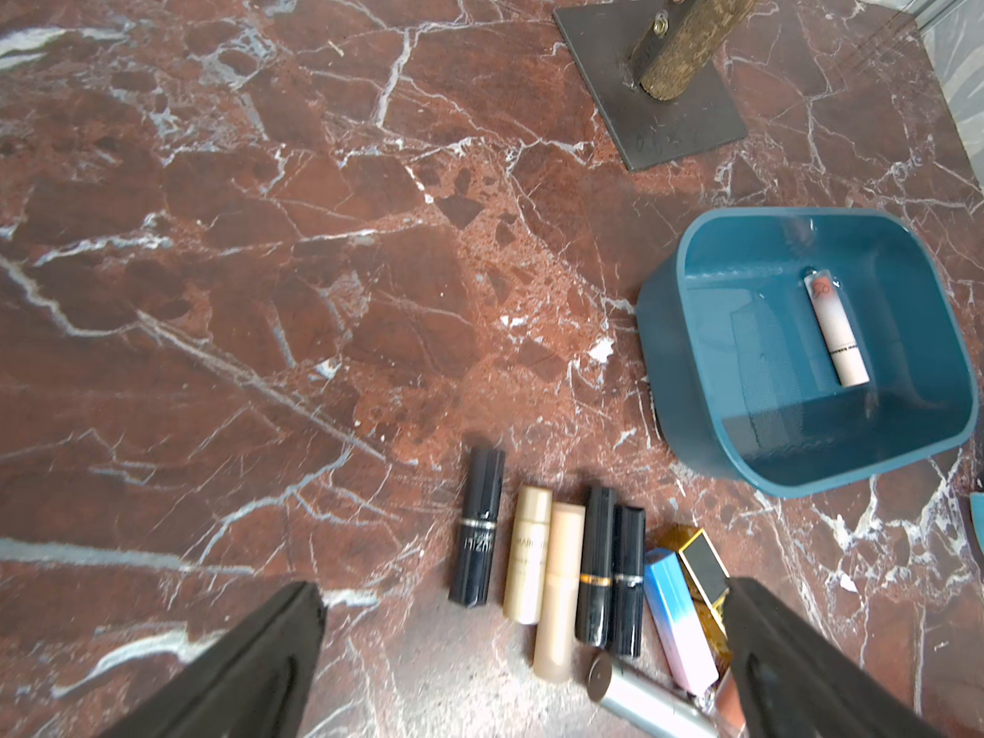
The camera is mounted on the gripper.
### Would the teal storage box @ [762, 419] mostly fit inside a crop of the image's left half?
no

### With the gripper at the image centre, which of its sides is less likely to bump the teal storage box @ [762, 419], left or right?
left

